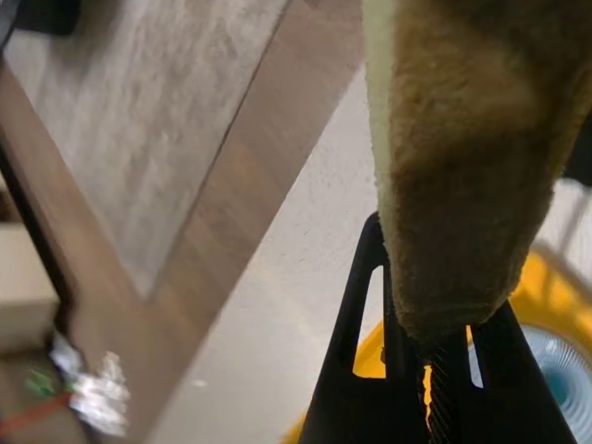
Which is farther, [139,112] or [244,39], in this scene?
[139,112]

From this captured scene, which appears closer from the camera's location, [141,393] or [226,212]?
[226,212]

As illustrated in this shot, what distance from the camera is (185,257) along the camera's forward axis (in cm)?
214.3

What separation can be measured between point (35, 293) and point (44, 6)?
1.387m

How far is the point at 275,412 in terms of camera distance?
59.5 cm

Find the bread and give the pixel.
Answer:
(485, 121)

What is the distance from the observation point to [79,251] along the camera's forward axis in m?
2.823

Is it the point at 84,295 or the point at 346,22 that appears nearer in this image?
the point at 346,22

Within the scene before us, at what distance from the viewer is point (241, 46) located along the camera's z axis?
190.6 cm

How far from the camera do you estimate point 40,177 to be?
316.7 cm

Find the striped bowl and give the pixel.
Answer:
(566, 387)

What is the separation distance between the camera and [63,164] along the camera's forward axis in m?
2.952

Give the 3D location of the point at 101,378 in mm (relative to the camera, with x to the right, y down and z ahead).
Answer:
(-939, 771, 2651)

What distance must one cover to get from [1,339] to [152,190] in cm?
123.5

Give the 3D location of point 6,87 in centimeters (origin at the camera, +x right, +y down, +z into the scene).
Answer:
(-176.0, -82.1, 351.8)

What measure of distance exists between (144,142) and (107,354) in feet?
3.433

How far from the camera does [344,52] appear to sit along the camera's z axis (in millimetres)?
1572

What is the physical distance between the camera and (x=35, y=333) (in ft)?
9.539

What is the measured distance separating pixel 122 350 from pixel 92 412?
0.414 m
